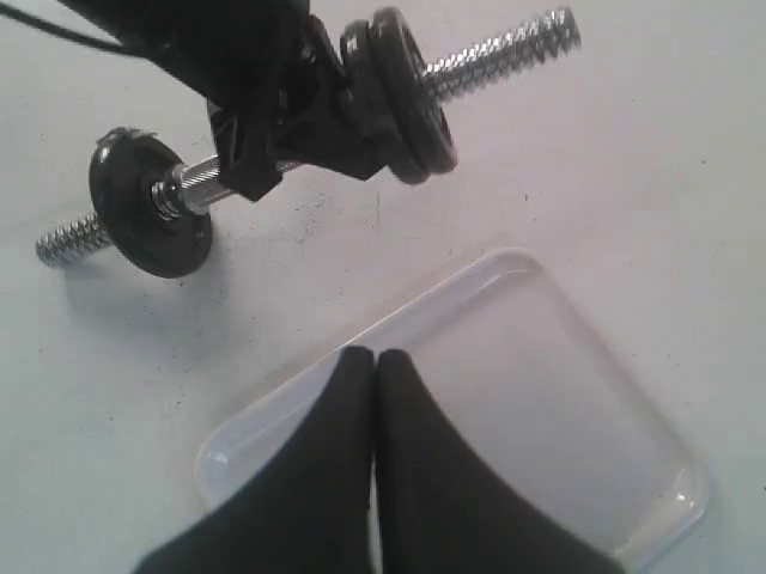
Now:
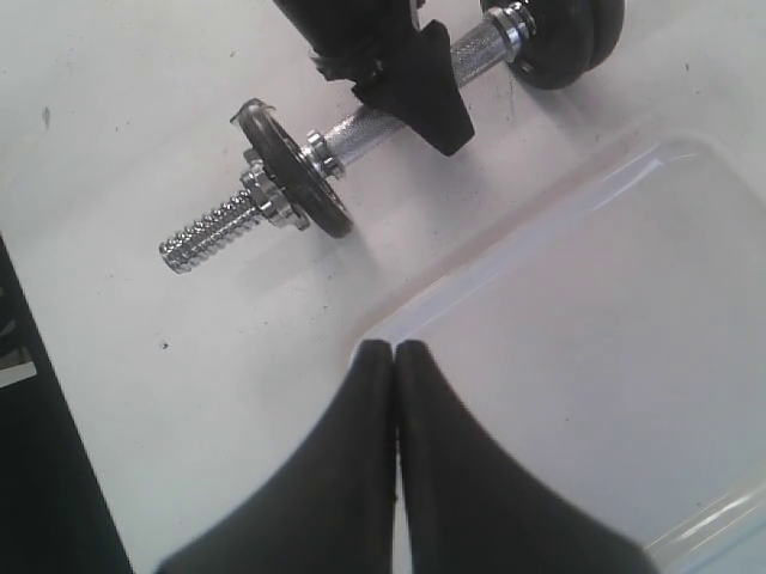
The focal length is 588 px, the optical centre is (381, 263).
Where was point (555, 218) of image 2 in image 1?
[411, 320]
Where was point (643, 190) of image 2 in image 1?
[486, 300]
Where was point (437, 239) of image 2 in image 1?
[300, 335]
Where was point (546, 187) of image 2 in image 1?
[404, 291]
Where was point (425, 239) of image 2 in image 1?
[288, 335]
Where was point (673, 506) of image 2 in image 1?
out of view
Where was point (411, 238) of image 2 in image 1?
[274, 333]
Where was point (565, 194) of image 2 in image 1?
[420, 299]
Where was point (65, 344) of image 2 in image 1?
out of view
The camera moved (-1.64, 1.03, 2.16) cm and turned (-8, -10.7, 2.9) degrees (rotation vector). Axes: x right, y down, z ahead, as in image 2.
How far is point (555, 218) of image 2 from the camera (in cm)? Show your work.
In image 1: (411, 320)
Lens distortion: small
With the camera's turn undone = (411, 320) rotated by (8, 10.7, -2.9) degrees = (524, 233)
Parallax in x = 524 - 555 = -31 px
Pixels from centre = 524 - 381 = 143 px
Depth = (focal length × move right - pixels from centre × move ahead) / parallax = (588 × (-1.64) - 143 × 2.16) / (-31) = (-964.32 - 308.88) / (-31) = -1273.2 / (-31) = 41.1 cm
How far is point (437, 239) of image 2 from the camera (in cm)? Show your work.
In image 1: (300, 335)
Lens distortion: small
With the camera's turn undone = (300, 335) rotated by (8, 10.7, -2.9) degrees = (412, 253)
Parallax in x = 412 - 437 = -25 px
Pixels from centre = 412 - 381 = 31 px
Depth = (focal length × move right - pixels from centre × move ahead) / parallax = (588 × (-1.64) - 31 × 2.16) / (-25) = (-964.32 - 66.96) / (-25) = -1031.28 / (-25) = 41.3 cm
